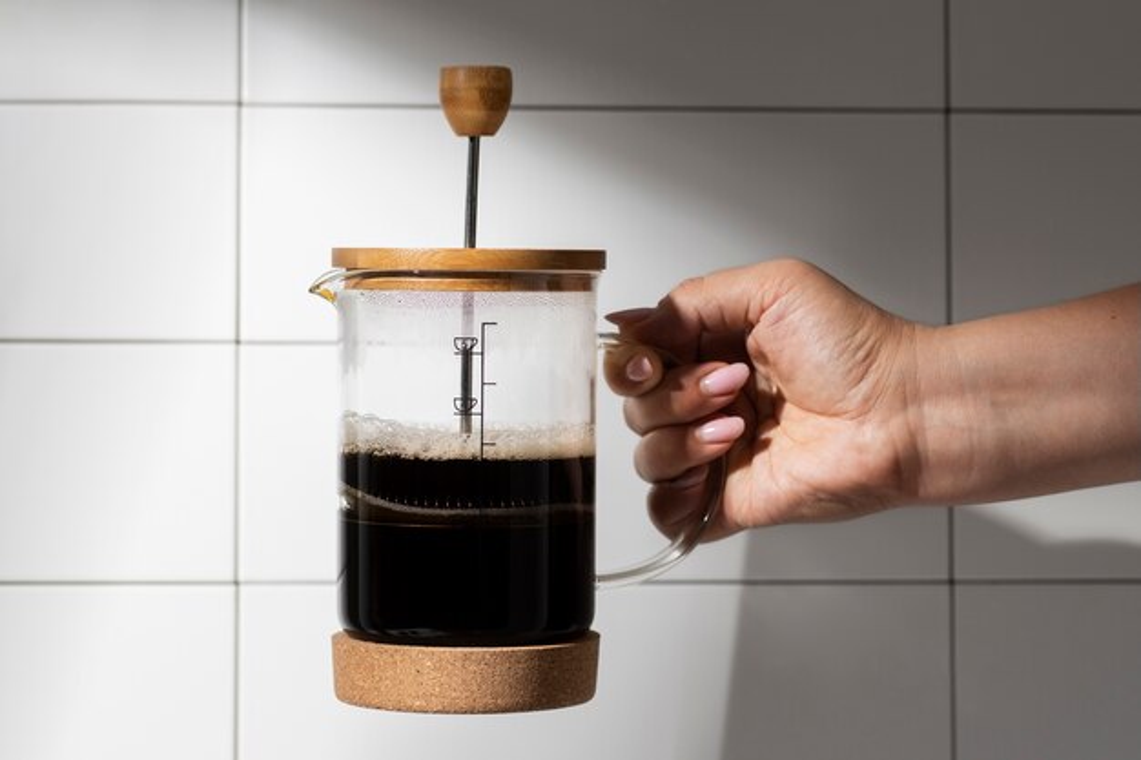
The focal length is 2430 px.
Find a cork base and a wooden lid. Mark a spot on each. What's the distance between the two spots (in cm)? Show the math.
Cork base: pixel (465, 677), depth ≈ 92.4 cm
Wooden lid: pixel (469, 259), depth ≈ 91.4 cm
Offset in the image plane ≈ 15.8 cm
Depth offset = 92.4 - 91.4 = 1.0 cm
Total distance = √(offset in the image plane² + depth offset²) = √(15.8² + 1.0²) = 15.8 cm
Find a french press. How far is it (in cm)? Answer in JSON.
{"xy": [469, 462], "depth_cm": 92.6}
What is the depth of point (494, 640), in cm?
93.3
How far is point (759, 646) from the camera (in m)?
1.265
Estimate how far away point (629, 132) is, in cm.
126.0
